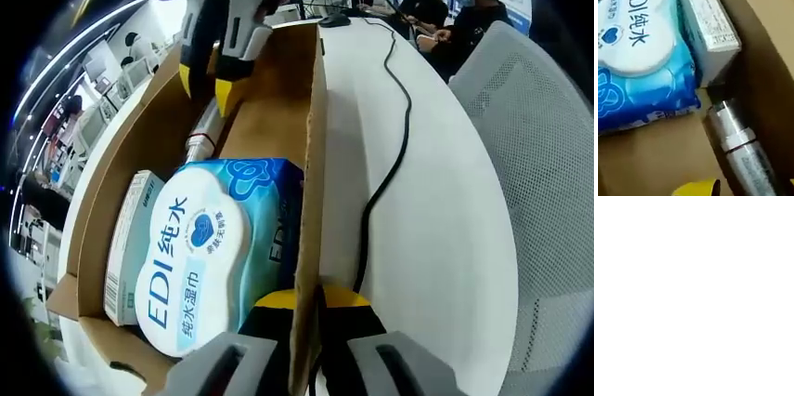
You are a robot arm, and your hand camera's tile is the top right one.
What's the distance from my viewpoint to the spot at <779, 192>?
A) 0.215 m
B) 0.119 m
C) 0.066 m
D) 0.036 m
B)
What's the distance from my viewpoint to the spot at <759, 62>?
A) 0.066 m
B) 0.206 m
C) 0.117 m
C)
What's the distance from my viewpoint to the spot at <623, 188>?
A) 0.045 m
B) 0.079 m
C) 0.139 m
C)
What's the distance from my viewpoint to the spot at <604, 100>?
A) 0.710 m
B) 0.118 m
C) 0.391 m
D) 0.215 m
B)
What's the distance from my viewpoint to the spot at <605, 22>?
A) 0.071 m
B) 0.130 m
B)
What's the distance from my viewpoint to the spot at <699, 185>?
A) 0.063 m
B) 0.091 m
B)
